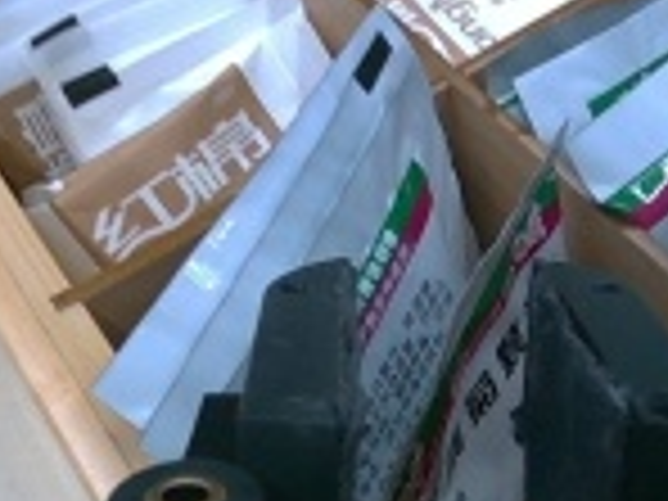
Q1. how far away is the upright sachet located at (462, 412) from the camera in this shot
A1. about 13.2 centimetres

